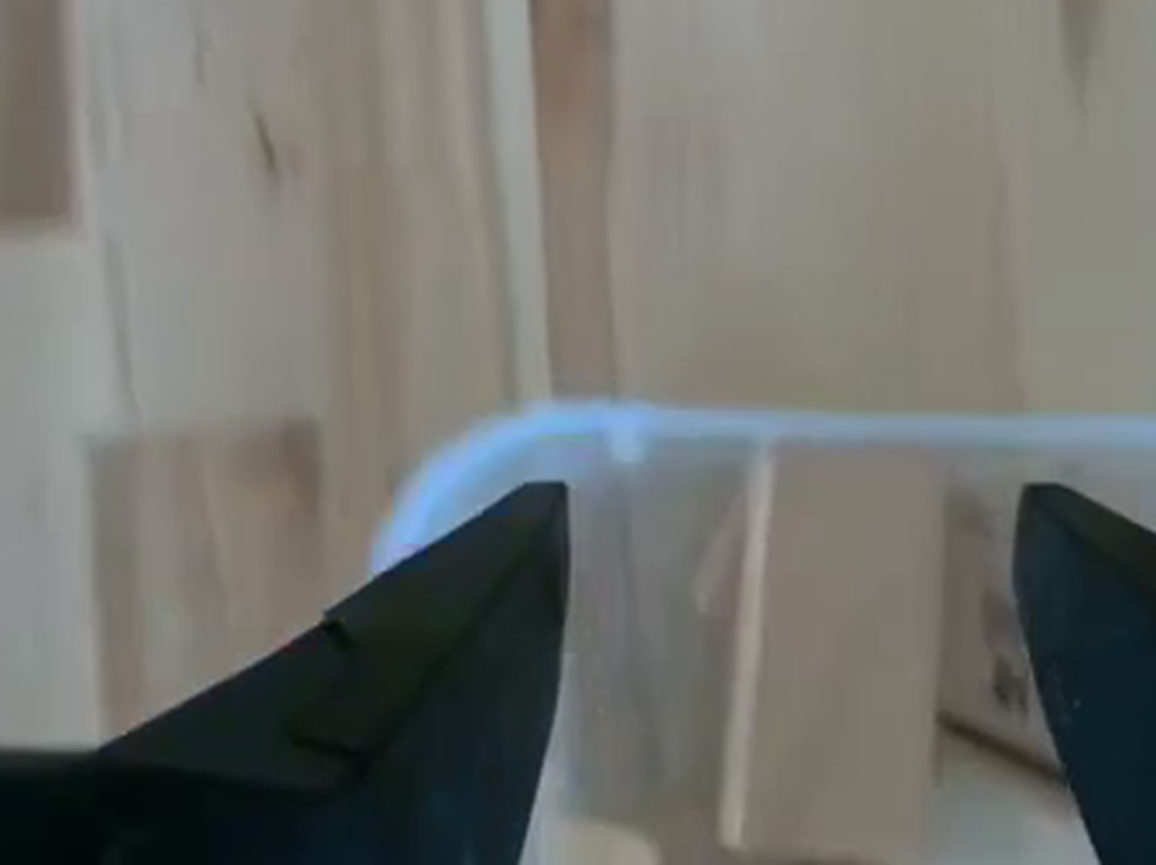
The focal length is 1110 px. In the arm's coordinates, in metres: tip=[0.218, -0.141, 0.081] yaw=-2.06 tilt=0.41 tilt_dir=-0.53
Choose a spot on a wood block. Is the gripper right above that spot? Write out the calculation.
Wood block: at (843, 576)
Where the gripper would land: (773, 502)
Gap right in the picture ≈ 0.010 m
Gap up in the picture ≈ -0.010 m
Picture right, in the arm's axes = (cos(yaw), sin(yaw)) = (cos(-2.06), sin(-2.06)) = (-0.470, -0.883)
Picture up, in the arm's axes = (-sin(yaw), cos(yaw)) = (0.883, -0.470)
Move = gap right × picture right + gap up × picture up = 0.010 × (-0.470, -0.883) + (-0.010) × (0.883, -0.470) = (-0.014, -0.004) m
Goal = tip + move = (0.218, -0.141) + (-0.014, -0.004) = (0.204, -0.145) m
Distance to move = √((-0.014)² + (-0.004)²) = 0.015 m
Lined up (within 0.02 m)? 0.015 < 0.02, so yes
